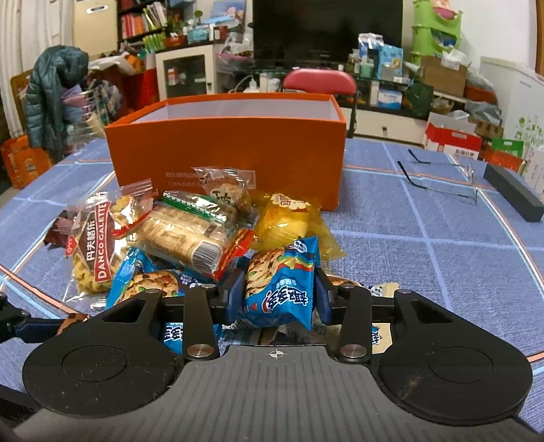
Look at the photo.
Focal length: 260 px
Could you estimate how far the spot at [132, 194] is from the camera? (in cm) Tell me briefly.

The camera sees the spot at [132, 194] at a depth of 23.4 centimeters.

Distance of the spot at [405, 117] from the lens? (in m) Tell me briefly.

Along the camera's viewing axis, the spot at [405, 117] is 1.267 meters out.

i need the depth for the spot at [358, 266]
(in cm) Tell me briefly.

The estimated depth of the spot at [358, 266] from the camera is 21.8 centimeters.

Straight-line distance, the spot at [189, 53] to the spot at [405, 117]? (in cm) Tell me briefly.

The Euclidean distance from the spot at [189, 53] to the spot at [405, 117] measures 144.3 centimeters.

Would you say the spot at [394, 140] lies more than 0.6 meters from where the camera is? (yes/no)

Yes

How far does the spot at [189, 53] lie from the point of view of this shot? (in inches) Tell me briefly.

The spot at [189, 53] has a depth from the camera of 56.6 inches.

